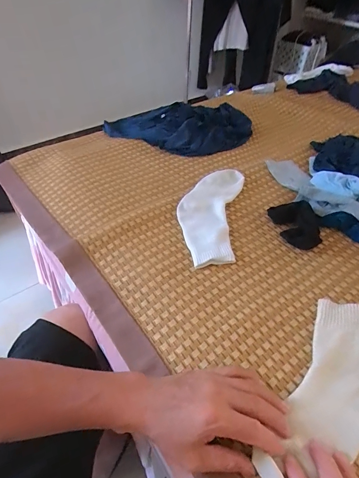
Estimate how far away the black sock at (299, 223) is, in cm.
55.6
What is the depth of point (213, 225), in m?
0.580
